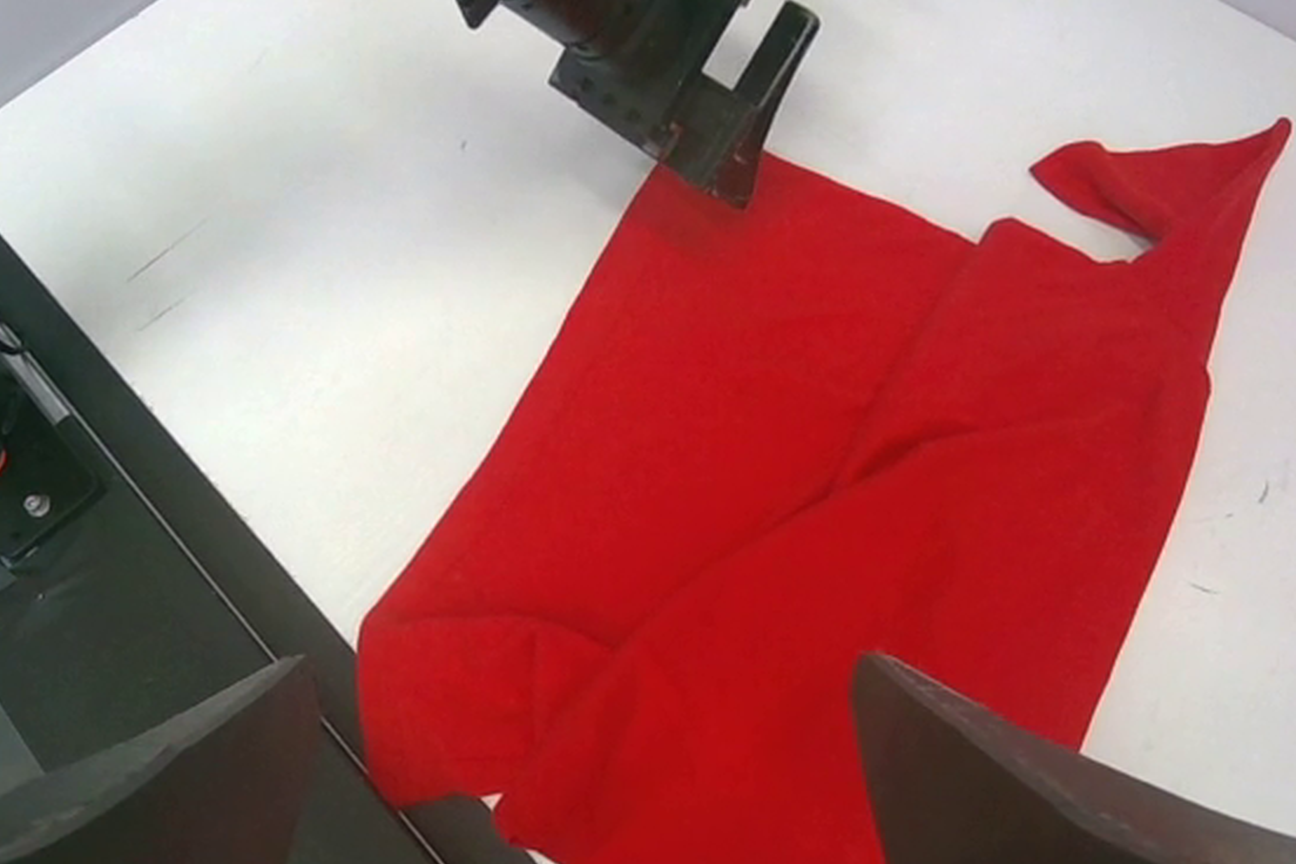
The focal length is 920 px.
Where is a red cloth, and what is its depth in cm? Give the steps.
Position in the image: (820, 430)
Opposite edges: (516, 411), (1075, 744)
Size in pixels = sqrt((1075 - 516)**2 + (744 - 411)**2) = 651 px
True size ~ 34.8 cm
Depth = focal length * true size / size in pixels = 920 * 34.8 / 651 = 49.2 cm
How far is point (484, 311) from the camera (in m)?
0.568
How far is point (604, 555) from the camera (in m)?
0.507
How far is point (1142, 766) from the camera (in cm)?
44.3
